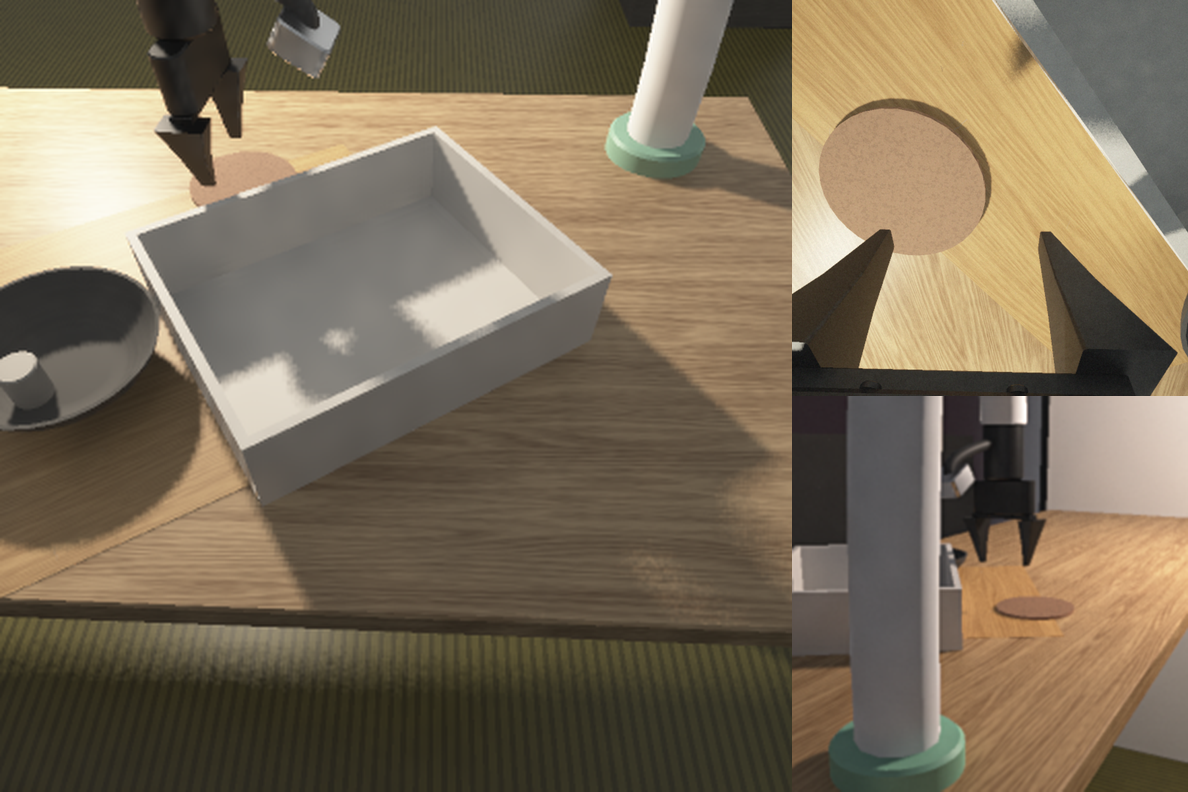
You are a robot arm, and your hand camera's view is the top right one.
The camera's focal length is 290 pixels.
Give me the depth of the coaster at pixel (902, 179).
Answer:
17.0cm, roughly.
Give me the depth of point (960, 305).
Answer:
23.3cm, roughly.
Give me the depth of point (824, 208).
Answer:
18.9cm, roughly.
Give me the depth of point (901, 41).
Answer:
13.7cm, roughly.
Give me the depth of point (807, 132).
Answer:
16.2cm, roughly.
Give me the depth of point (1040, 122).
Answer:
15.4cm, roughly.
